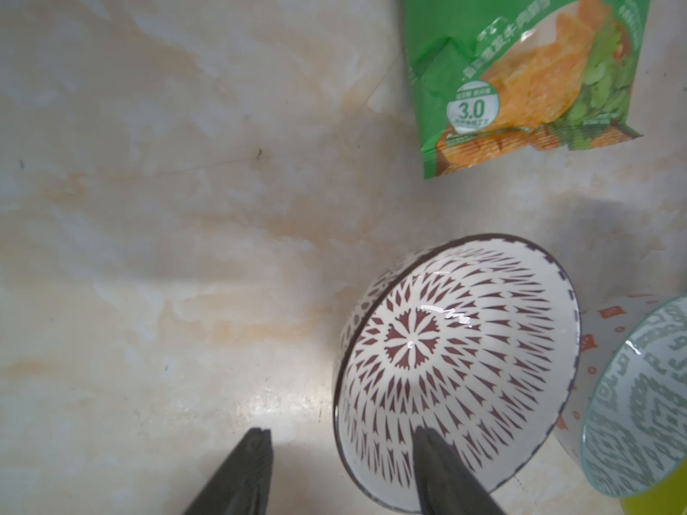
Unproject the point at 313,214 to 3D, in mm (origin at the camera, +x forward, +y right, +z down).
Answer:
(140, -15, -19)

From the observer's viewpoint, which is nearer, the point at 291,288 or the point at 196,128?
the point at 196,128

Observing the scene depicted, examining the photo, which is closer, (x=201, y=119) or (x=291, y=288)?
(x=201, y=119)

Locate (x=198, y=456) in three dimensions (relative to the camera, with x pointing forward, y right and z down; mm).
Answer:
(143, -76, 97)

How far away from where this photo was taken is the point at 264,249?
135 mm

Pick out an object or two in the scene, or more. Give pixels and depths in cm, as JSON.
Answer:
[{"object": "white dark-latticed bowl", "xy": [460, 357], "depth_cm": 15.5}, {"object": "table", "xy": [90, 267], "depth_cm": 11.4}]

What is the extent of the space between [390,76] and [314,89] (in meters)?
0.038

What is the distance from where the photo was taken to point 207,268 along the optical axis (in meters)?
0.129

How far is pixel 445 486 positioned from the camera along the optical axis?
0.066 metres

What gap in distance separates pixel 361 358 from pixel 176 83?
0.138 metres

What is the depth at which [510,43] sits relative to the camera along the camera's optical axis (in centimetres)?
11.1

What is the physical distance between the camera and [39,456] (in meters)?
0.120

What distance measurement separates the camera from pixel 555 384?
138 millimetres

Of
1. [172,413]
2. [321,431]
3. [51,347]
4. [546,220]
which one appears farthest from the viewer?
[546,220]

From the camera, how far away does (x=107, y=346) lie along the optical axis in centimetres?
12.1

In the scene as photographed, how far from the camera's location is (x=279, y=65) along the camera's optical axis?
0.406 ft

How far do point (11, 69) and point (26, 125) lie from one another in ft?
0.055

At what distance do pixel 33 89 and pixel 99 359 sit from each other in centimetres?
10.1
